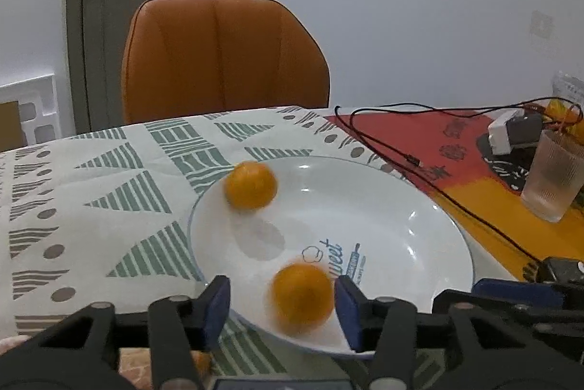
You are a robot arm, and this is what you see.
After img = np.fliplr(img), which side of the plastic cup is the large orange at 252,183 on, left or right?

right

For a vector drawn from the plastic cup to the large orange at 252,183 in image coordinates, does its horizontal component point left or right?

left

